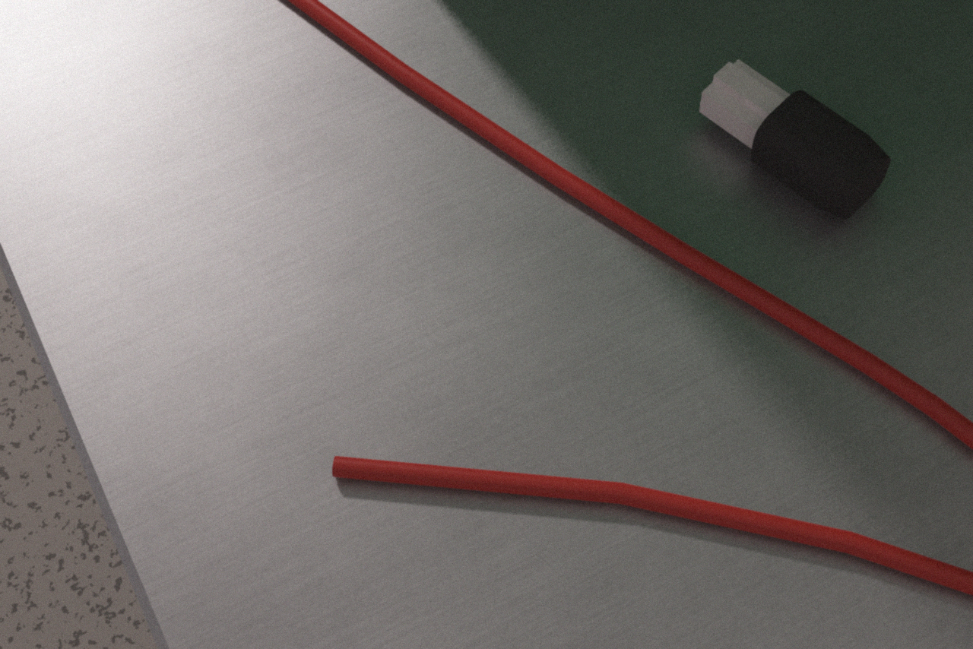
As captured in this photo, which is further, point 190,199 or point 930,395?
point 190,199

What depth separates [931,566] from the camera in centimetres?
25.5

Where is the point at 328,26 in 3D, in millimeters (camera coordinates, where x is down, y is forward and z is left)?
(-65, 320, 35)

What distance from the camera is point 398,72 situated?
0.31 m

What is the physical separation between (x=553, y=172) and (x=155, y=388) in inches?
3.55

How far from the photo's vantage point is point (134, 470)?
0.894ft

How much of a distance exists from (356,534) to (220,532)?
0.082ft

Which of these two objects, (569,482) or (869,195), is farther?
(869,195)

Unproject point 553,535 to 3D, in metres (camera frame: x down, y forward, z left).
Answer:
(0.038, 0.264, -0.012)

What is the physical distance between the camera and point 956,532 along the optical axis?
0.26m

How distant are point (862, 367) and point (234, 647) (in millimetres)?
126

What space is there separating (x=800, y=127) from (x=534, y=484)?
9.0 cm

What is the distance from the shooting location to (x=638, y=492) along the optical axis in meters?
0.26

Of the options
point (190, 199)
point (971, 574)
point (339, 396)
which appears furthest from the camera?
point (190, 199)

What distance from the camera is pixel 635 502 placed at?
0.26m

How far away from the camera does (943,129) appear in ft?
1.00

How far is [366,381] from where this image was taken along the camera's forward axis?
280 mm
